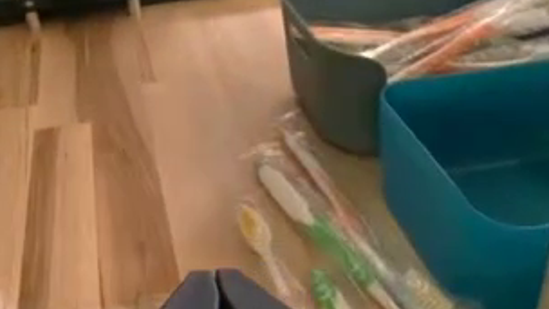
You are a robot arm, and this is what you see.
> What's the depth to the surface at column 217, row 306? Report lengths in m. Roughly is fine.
0.09 m
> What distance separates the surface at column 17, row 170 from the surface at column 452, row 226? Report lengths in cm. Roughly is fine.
28 cm
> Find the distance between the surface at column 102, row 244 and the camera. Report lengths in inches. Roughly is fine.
13 in
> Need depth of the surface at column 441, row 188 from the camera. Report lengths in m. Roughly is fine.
0.28 m
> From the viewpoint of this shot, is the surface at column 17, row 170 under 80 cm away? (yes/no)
Yes
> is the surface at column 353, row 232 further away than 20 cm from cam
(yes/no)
Yes
